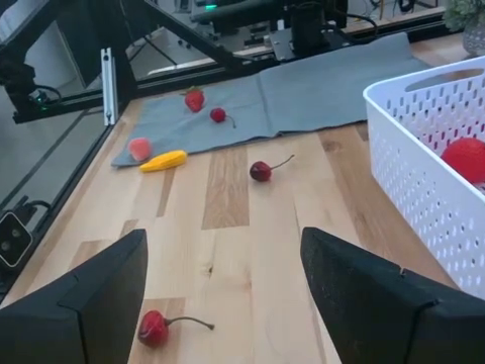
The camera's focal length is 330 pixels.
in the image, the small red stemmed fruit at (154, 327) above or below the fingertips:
below
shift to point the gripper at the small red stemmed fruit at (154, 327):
left 3.8 centimeters, down 11.7 centimeters
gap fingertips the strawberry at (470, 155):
26.2 centimeters
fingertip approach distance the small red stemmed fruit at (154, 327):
8.2 centimeters
